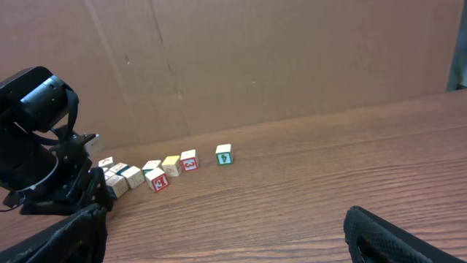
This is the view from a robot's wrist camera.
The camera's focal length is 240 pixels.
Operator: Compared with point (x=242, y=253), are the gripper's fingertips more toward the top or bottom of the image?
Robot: top
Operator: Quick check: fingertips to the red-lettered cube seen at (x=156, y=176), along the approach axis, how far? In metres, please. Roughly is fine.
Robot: approximately 0.29 m
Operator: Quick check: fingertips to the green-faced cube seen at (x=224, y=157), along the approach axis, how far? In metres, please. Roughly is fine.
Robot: approximately 0.34 m
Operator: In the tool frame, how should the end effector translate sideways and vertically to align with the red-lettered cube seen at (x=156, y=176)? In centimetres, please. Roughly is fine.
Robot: left: 14 cm / down: 19 cm
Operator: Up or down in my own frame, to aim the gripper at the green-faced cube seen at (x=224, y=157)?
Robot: down
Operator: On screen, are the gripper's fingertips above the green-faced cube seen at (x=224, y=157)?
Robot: no
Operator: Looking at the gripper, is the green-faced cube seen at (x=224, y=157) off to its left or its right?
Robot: left
